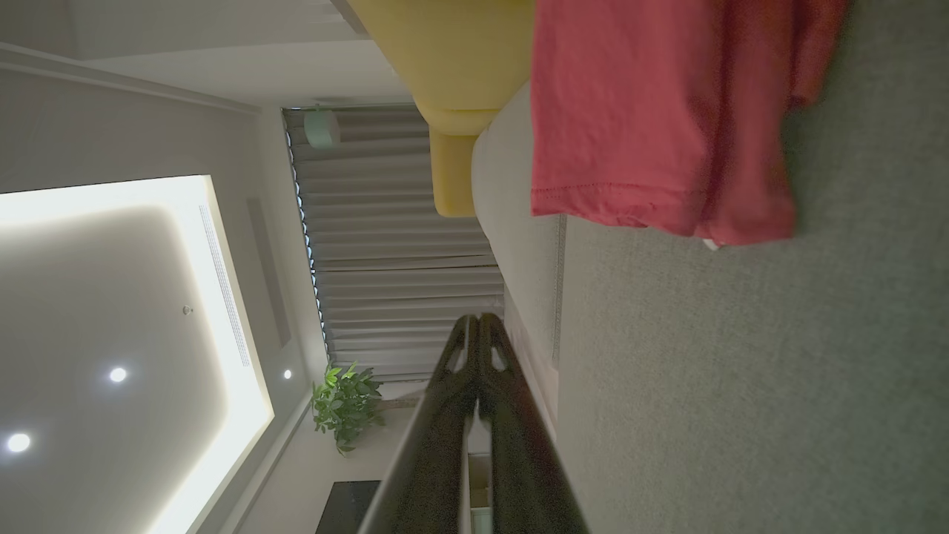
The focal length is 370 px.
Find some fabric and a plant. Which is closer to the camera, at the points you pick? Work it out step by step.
Fabric: at (525, 236), depth: about 68.3 cm
Plant: at (344, 403), depth: about 323.1 cm
Comparison: 68.3 < 323.1
Answer: fabric
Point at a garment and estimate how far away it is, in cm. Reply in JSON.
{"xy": [670, 80], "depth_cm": 12.4}
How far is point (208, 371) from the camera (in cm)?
274.2
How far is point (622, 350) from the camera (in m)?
0.24
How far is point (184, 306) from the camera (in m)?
2.53
